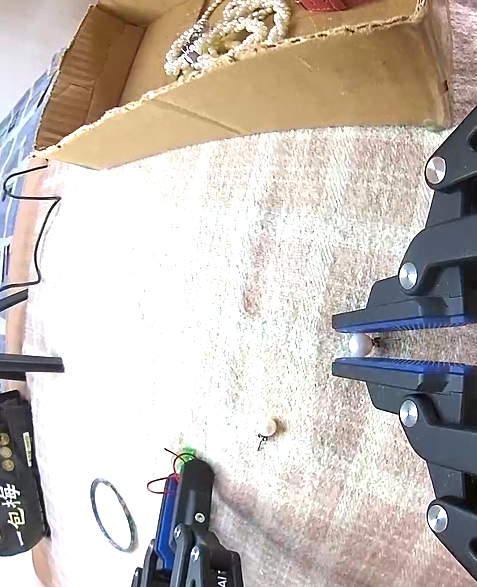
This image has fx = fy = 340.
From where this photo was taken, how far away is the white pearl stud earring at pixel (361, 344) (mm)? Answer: 120 mm
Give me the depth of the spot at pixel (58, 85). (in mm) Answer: 208 mm
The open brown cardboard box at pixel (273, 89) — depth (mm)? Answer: 107 mm
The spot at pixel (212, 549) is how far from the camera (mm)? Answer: 103 mm
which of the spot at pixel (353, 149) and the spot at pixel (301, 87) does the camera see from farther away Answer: the spot at pixel (353, 149)
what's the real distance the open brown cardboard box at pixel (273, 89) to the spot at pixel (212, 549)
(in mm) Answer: 172 mm
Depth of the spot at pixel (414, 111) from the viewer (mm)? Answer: 102 mm
